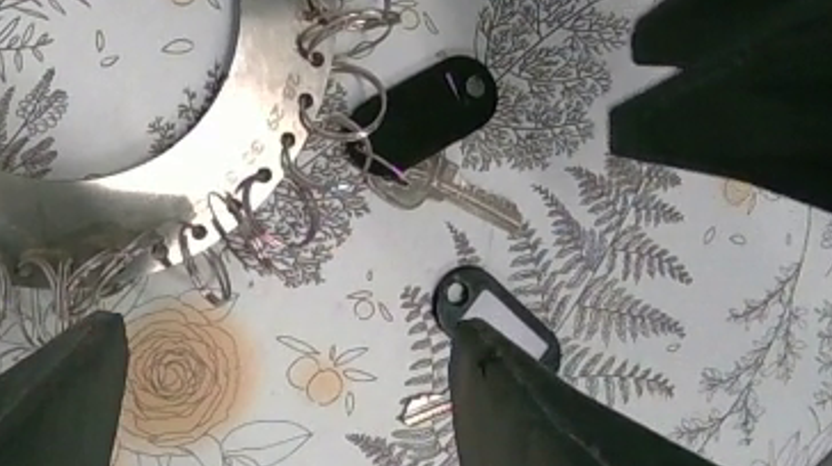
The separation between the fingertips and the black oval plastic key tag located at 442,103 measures 12.3 centimeters.
